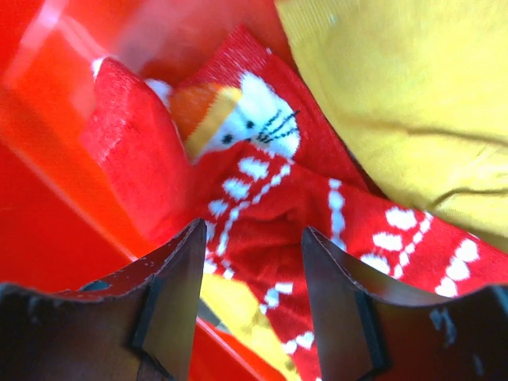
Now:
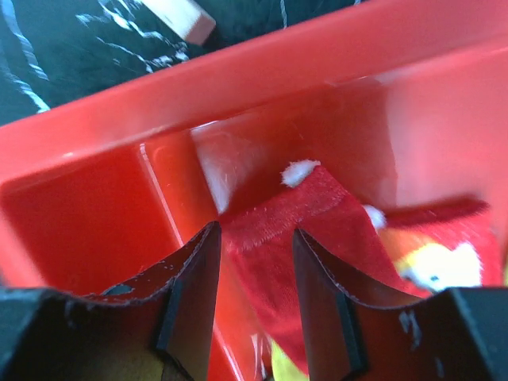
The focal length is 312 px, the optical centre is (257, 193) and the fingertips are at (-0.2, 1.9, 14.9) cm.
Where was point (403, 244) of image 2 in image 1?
[196, 101]
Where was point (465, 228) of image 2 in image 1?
[232, 58]
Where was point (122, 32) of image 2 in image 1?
out of view
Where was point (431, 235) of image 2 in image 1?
[211, 80]
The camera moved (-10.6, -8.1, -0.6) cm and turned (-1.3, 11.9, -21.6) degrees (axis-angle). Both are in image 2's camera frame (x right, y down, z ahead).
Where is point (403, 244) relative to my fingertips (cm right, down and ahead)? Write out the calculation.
Same point in image 1: (196, 101)
Lens distortion: small
With the camera's turn undone = (196, 101) rotated by (1.3, -11.9, 21.6) degrees = (169, 59)
Disparity in x = 169 - 403 = -234 px
Pixels from centre = 169 - 257 = -88 px
Depth = (focal length * move right - pixels from centre * move ahead) / disparity = (312 * (-10.6) - (-88) * (-0.6)) / (-234) = (-3307.2 - 52.8) / (-234) = -3360 / (-234) = 14.4 cm
Right of the camera = (x - centre x) * depth / focal length = (403 - 257) * 14.4 / 312 = 6.7 cm
Down from the camera = (y - centre y) * depth / focal length = (244 - 193) * 14.4 / 312 = 2.4 cm
Offset = (right, down, depth) - fingertips = (6.7, 2.4, 14.4) - (-0.2, 1.9, 14.9) = (6.9, 0.5, -0.5) cm
Between the fingers? no
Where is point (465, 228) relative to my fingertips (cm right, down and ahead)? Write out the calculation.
Same point in image 1: (232, 58)
Lens distortion: small
With the camera's turn undone = (232, 58) rotated by (1.3, -11.9, 21.6) degrees = (221, 35)
Disparity in x = 221 - 465 = -244 px
Pixels from centre = 221 - 257 = -36 px
Depth = (focal length * move right - pixels from centre * move ahead) / disparity = (312 * (-10.6) - (-36) * (-0.6)) / (-244) = (-3307.2 - 21.6) / (-244) = -3328.8 / (-244) = 13.6 cm
Right of the camera: about 9.2 cm
Down from the camera: about 1.6 cm
Offset = (right, down, depth) - fingertips = (9.2, 1.6, 13.6) - (-0.2, 1.9, 14.9) = (9.4, -0.3, -1.3) cm
Between the fingers? no
